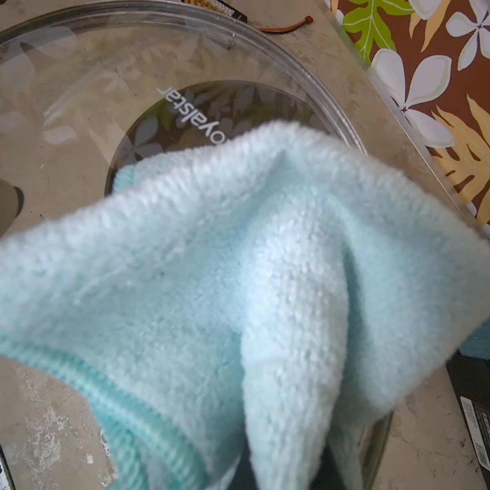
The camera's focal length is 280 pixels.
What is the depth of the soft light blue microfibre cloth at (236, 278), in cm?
6.2
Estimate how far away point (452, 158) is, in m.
0.510
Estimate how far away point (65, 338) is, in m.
0.052
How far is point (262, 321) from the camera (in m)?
0.066
